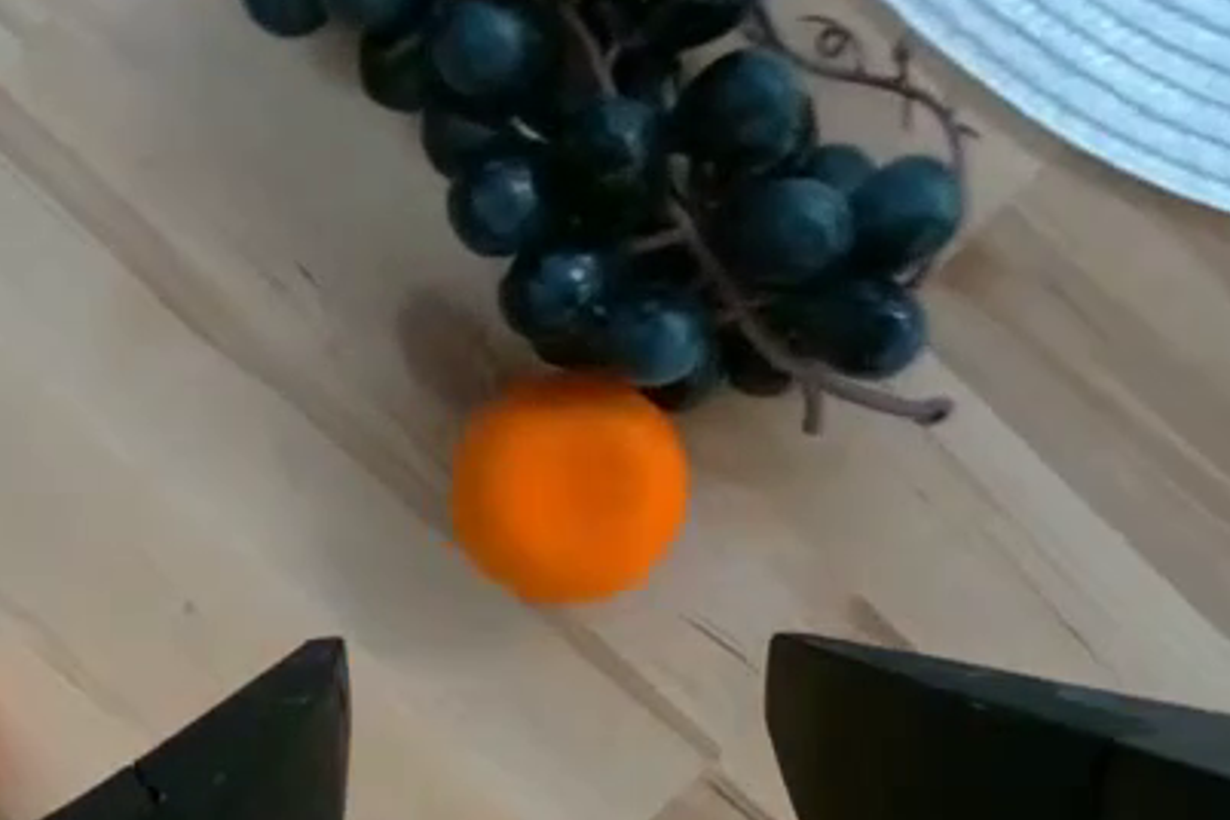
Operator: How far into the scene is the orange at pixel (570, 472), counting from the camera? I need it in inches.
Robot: 6.7
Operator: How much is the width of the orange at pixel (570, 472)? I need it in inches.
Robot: 1.6
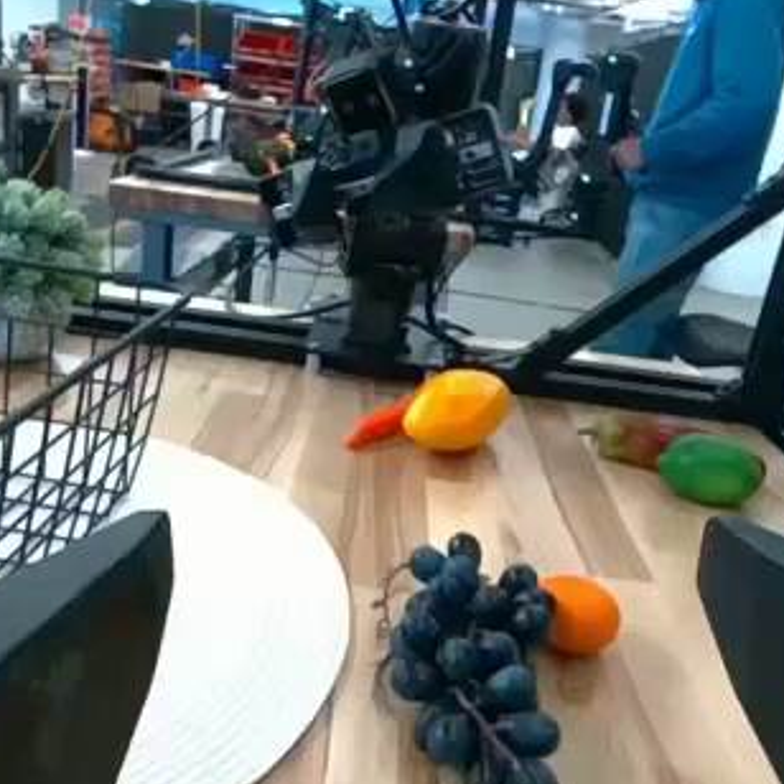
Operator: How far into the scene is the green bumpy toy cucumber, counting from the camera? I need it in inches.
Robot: 23.0
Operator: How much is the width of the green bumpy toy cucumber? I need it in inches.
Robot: 1.9
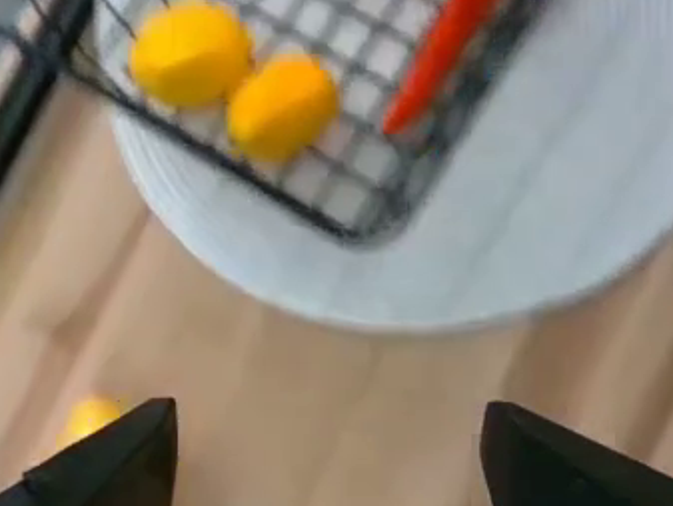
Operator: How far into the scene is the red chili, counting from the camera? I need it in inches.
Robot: 14.2
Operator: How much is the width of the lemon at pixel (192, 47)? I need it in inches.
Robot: 2.6
